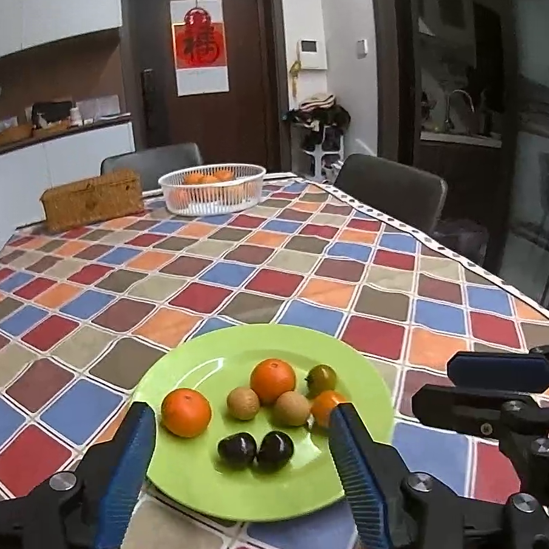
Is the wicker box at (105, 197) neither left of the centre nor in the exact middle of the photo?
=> no
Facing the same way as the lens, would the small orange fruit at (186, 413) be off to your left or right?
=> left
